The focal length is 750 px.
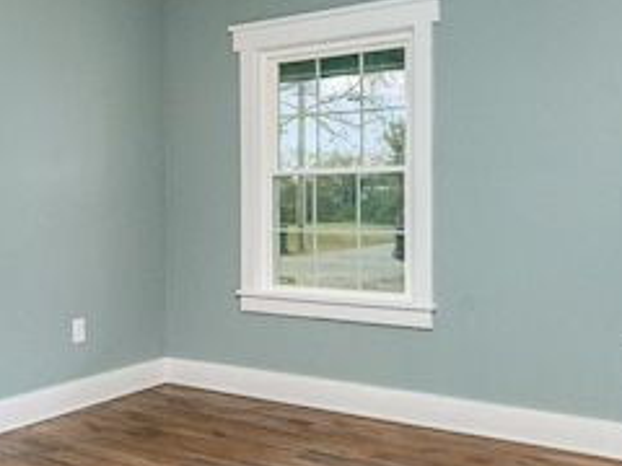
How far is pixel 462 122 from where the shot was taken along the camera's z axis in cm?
373

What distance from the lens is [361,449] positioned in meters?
3.50

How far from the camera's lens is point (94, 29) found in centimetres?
412

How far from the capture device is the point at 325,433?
372cm

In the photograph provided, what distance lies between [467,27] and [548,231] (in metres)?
1.05

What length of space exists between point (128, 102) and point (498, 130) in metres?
2.12

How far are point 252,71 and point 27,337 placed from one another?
1953 millimetres

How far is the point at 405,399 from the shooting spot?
3910 millimetres

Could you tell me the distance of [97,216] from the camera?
13.7 ft

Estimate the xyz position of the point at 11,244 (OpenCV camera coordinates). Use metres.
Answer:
(-1.52, 0.06, 3.68)

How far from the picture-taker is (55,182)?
3.91 meters

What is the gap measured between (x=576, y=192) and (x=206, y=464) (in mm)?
2030

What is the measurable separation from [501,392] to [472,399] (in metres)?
0.14

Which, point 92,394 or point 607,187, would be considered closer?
point 607,187

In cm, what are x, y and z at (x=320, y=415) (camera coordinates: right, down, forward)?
(3, 95, 403)

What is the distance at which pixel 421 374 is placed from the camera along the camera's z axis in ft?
12.7

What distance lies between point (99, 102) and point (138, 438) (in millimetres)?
1865

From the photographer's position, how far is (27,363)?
12.4 ft

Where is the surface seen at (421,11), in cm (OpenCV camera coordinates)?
(54, -112, 379)
